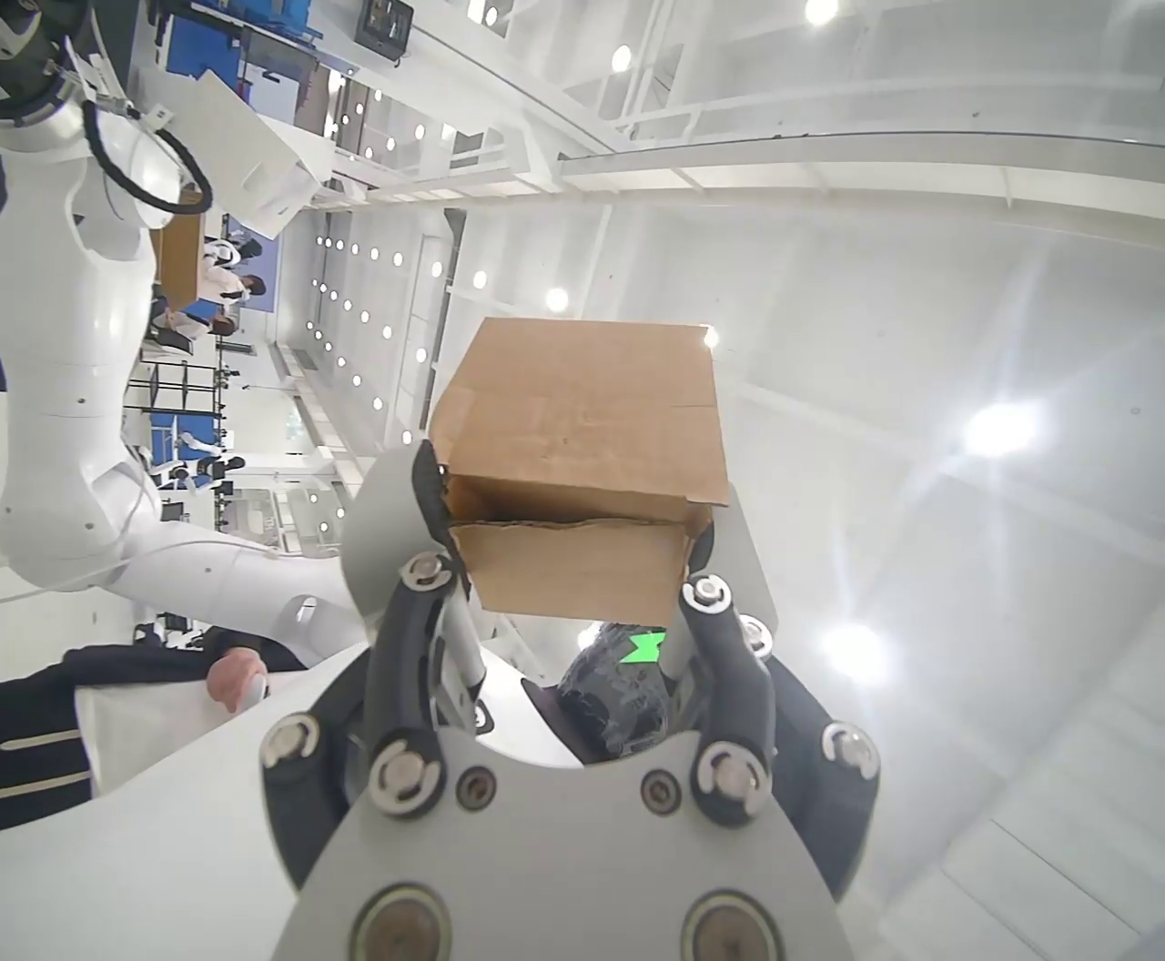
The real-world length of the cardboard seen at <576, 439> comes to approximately four inches.
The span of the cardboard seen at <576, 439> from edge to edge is three inches.
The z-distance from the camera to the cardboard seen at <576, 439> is five inches.
